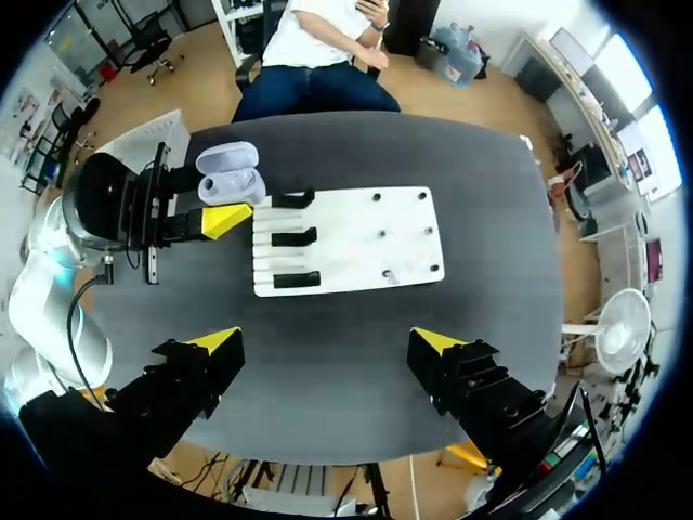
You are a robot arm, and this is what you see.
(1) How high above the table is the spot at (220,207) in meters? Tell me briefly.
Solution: It's 0.197 m up.
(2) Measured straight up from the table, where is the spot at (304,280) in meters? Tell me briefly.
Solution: Its height is 0.032 m.
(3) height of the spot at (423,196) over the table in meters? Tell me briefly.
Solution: It's 0.015 m up.
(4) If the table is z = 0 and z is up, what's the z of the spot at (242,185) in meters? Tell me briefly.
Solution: It's 0.206 m up.
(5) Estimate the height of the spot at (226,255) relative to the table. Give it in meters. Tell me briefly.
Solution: Its height is 0.000 m.
